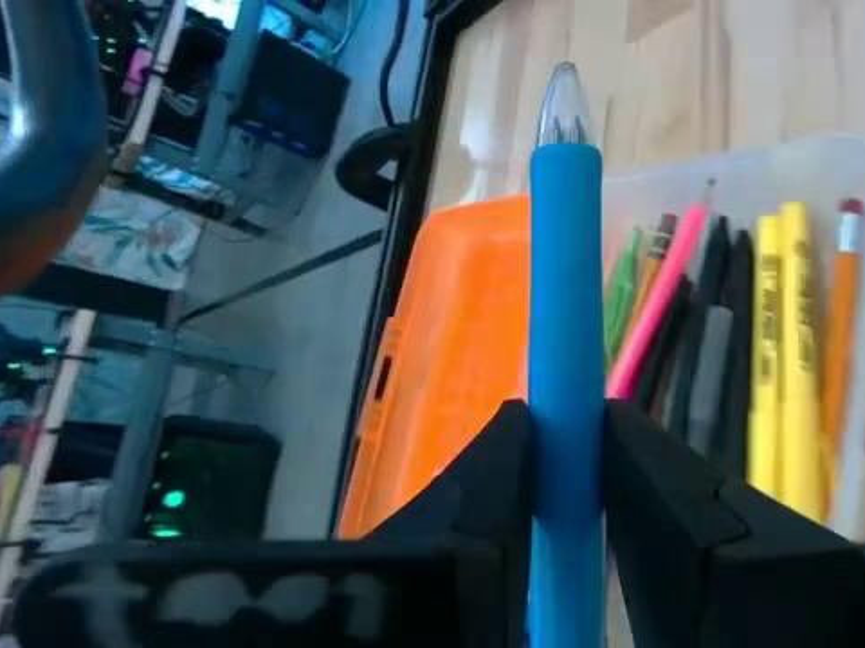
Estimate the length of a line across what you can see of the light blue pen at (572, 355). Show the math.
True size ≈ 1.2 cm
Opposite edges: (528, 355), (602, 355)
Size in pixels = 602 - 528 = 74 px
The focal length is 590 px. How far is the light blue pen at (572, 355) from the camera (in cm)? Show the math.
Distance = focal length × true size / size in pixels = 590 × 1.2 / 74 = 9.6 cm
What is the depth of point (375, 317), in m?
0.407
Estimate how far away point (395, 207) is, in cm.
43.1
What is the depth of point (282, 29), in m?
3.139
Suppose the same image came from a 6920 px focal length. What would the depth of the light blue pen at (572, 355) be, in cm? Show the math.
Distance = focal length × true size / size in pixels = 6920 × 1.2 / 74 = 112.2 cm
